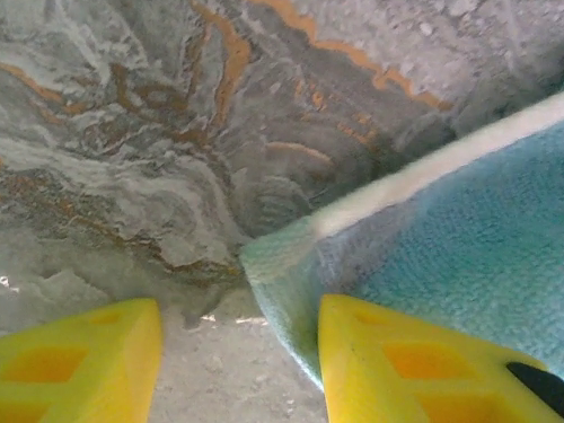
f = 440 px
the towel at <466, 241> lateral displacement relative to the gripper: Right: 50 millimetres
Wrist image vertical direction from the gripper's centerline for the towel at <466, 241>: Up
